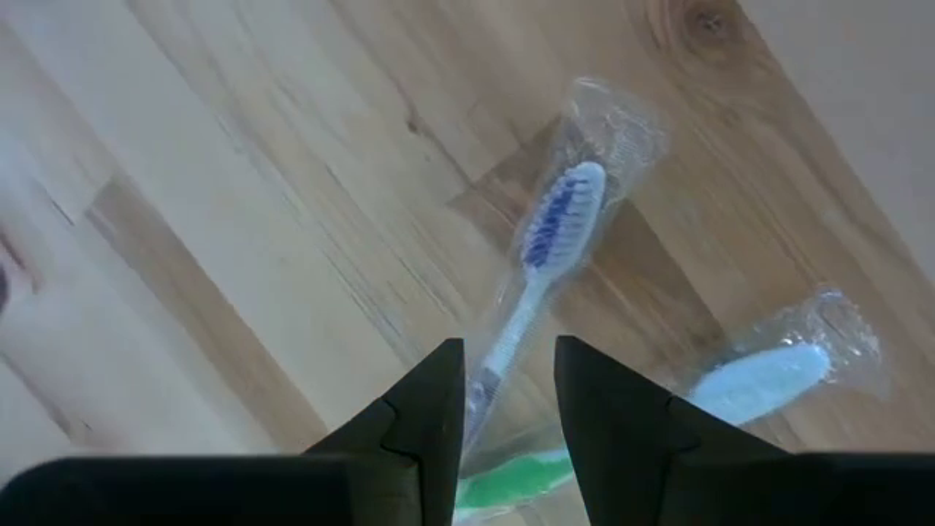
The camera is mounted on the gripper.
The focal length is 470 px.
> To reach the wrapped blue-bristled toothbrush at [533, 278], how far do I go left or right, up or down, forward or back in cm?
0.7 centimetres to the right, 0.7 centimetres up and 2.6 centimetres forward, gripper frame.
